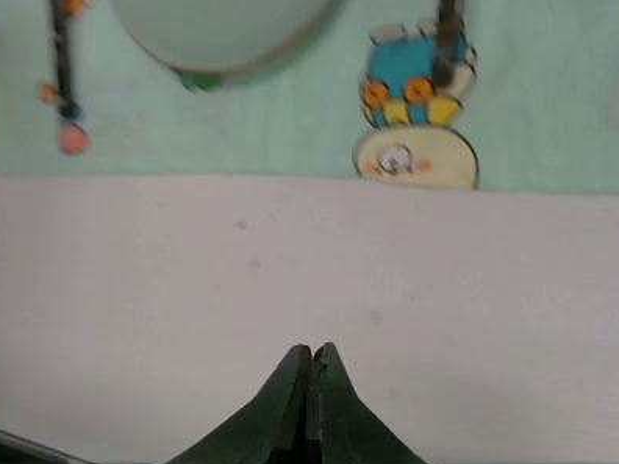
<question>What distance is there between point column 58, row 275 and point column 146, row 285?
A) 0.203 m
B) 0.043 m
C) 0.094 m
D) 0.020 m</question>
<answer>C) 0.094 m</answer>
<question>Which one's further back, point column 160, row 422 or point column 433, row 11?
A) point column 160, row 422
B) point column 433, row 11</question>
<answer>A) point column 160, row 422</answer>
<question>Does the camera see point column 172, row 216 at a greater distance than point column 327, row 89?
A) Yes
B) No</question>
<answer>A) Yes</answer>
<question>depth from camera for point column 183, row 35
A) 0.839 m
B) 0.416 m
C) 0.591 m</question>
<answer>B) 0.416 m</answer>
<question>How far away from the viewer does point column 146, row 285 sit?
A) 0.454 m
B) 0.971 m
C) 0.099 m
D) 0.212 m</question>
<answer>A) 0.454 m</answer>
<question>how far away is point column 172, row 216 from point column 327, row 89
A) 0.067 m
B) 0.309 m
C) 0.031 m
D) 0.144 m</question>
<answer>D) 0.144 m</answer>
